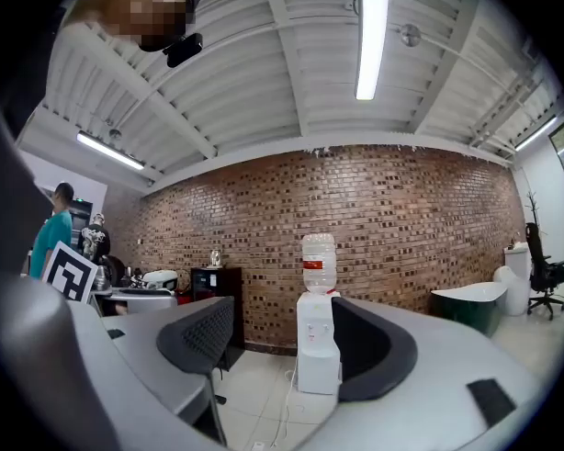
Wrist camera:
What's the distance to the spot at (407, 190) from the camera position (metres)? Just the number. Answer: 1.25
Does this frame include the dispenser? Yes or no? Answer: Yes
